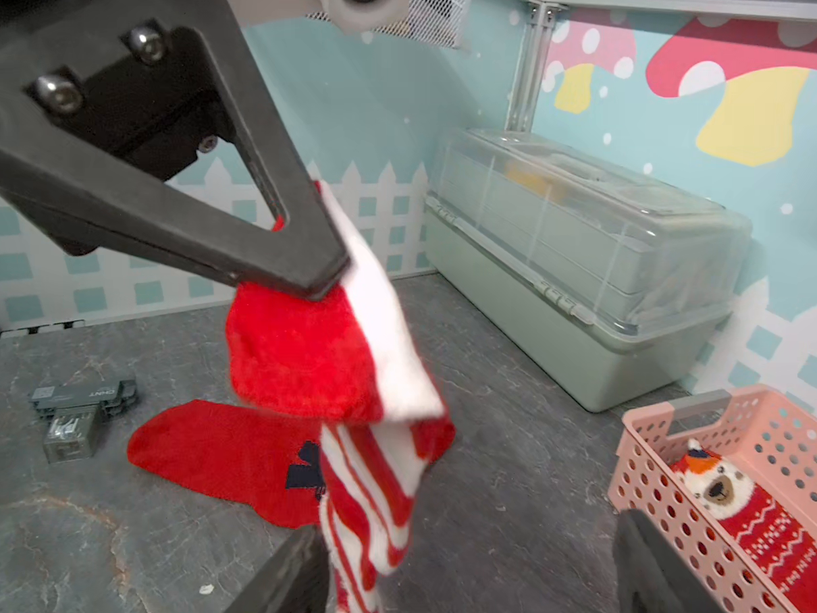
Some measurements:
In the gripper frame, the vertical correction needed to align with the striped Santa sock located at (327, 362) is 3.2 centimetres up.
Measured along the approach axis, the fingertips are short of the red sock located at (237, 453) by 22.7 centimetres.
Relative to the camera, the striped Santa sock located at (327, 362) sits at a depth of 9.9 centimetres.
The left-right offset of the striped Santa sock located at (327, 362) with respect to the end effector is 3.0 centimetres to the left.
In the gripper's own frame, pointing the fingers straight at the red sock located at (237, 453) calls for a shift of 19.4 centimetres to the left and 19.2 centimetres down.
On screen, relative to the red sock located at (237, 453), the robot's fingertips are lower.
